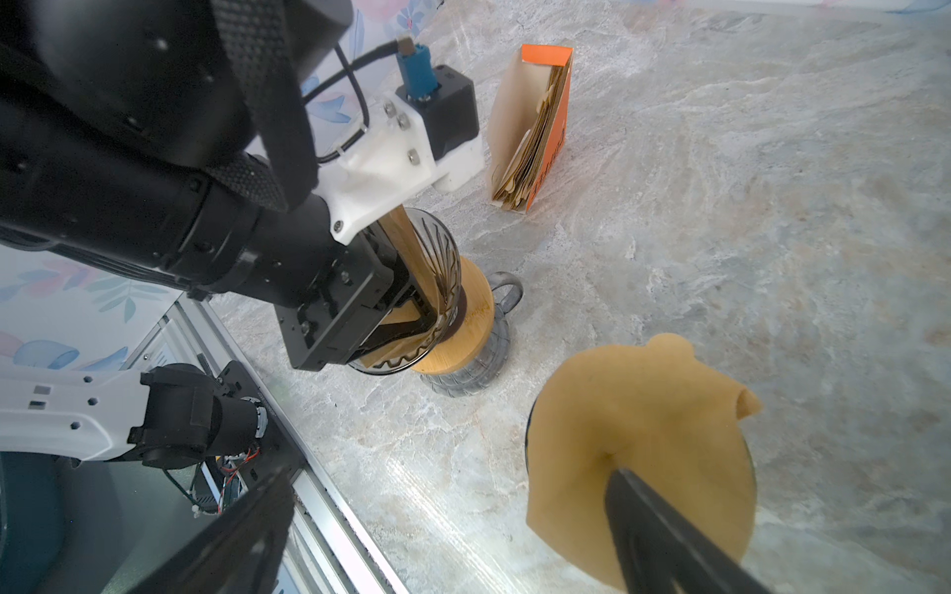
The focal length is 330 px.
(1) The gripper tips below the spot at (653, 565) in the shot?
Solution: No
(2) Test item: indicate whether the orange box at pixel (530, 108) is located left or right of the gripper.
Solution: Right
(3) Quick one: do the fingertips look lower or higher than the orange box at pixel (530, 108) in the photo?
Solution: Lower
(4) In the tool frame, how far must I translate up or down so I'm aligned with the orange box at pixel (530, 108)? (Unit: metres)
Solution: Up: 0.097 metres
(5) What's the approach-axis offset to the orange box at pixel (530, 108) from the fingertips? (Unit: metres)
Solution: Approximately 0.373 metres
